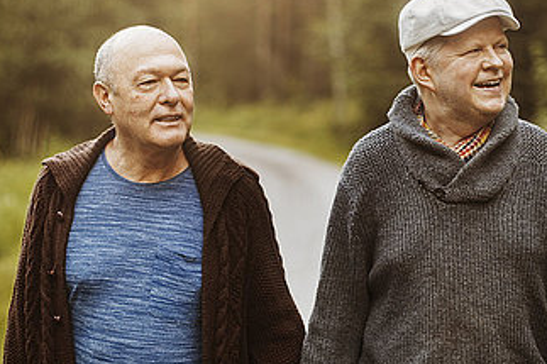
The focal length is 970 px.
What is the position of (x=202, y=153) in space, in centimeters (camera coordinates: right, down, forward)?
(-22, -9, 296)

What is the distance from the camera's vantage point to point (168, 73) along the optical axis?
283cm

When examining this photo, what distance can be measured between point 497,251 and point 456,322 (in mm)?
228

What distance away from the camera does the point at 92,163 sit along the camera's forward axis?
9.71ft

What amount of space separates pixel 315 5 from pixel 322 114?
10.8 metres

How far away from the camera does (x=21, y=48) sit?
859 inches

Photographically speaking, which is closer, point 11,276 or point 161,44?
point 161,44

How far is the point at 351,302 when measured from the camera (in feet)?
9.52

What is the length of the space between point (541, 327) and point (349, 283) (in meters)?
0.57

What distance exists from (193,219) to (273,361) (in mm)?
538

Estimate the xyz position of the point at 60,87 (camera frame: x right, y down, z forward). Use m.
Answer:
(-5.06, -2.25, 23.11)

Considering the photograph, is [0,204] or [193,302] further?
[0,204]

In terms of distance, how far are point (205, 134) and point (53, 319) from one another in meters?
31.8

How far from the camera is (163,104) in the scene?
9.23ft

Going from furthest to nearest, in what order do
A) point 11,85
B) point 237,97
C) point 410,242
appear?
point 237,97 → point 11,85 → point 410,242

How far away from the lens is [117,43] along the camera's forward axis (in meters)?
2.89

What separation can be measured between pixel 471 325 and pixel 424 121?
26.1 inches

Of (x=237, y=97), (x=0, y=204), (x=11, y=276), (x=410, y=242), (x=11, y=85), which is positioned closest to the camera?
(x=410, y=242)

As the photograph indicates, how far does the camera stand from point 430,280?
8.89 ft

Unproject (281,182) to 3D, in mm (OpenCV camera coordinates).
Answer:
(158, 1, 17985)

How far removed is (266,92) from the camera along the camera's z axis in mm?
46812

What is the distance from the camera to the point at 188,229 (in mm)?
2840

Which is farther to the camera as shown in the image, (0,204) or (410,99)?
(0,204)
